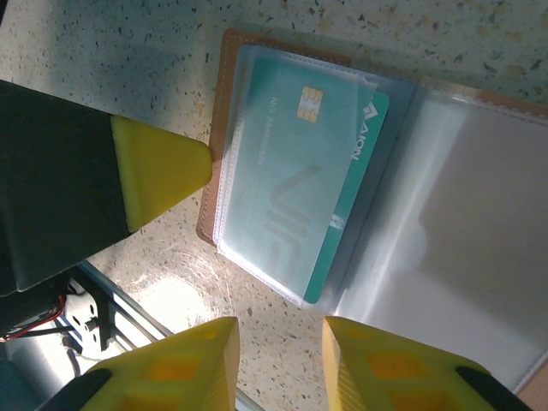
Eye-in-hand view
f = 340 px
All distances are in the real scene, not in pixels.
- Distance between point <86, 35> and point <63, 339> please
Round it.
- 35 cm
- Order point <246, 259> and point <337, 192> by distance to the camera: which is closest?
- Point <337, 192>
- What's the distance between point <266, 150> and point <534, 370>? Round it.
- 11 cm
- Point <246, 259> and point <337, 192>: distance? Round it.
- 6 cm
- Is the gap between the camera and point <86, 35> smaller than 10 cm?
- Nope
